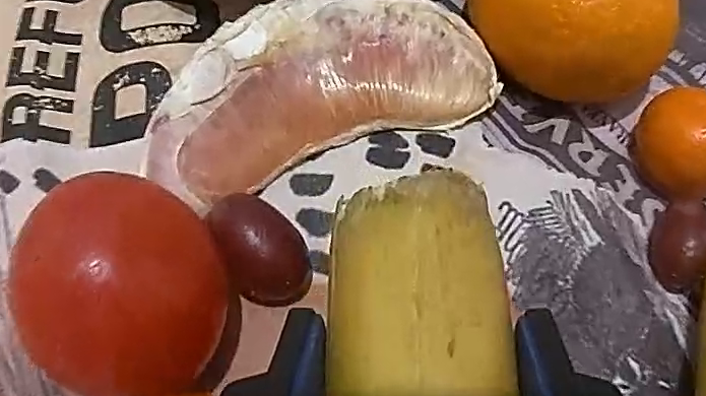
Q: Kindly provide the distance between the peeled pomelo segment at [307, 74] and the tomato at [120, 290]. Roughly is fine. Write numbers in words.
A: Eight centimetres.
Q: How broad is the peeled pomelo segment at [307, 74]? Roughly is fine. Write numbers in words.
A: Four centimetres.
